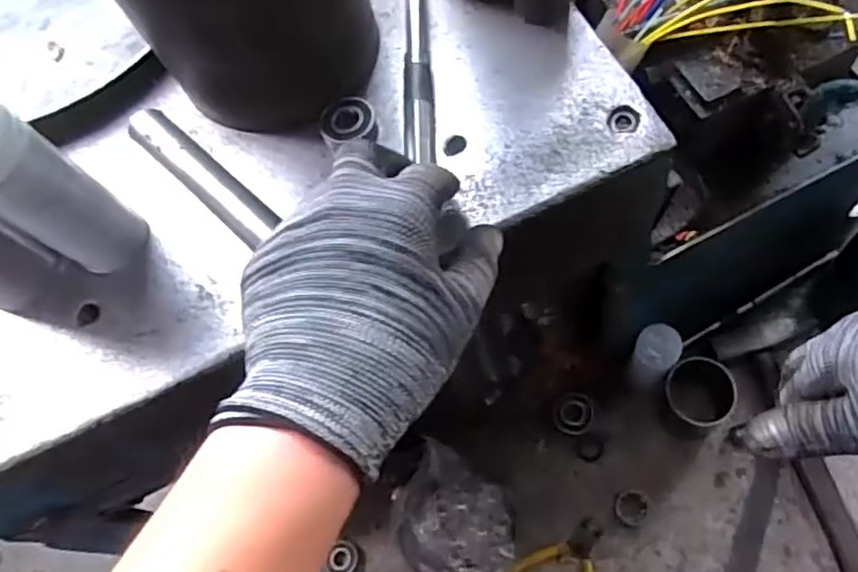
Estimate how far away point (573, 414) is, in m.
0.752
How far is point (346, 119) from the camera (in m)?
0.413
